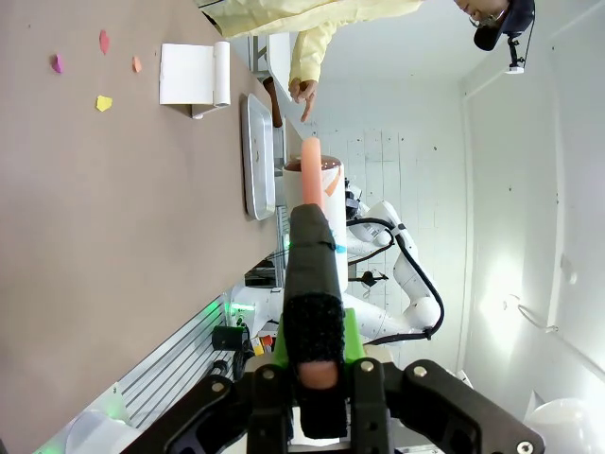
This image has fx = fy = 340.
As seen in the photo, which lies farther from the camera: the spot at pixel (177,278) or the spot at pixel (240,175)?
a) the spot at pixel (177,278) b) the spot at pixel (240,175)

b

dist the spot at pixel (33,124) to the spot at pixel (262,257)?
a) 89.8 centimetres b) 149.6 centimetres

a

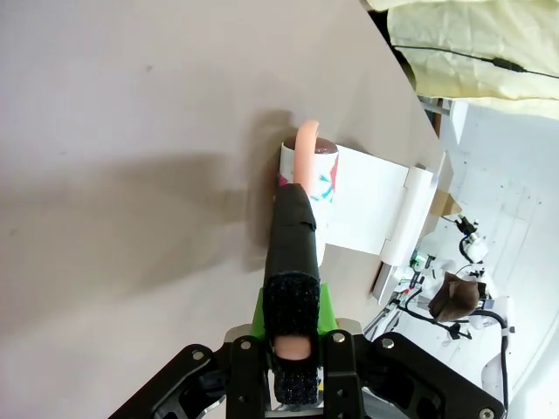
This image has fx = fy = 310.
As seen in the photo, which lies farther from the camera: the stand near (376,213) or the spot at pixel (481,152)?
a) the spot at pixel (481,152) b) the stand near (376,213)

a

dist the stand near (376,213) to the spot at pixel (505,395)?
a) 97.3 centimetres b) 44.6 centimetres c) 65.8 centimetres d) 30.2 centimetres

a

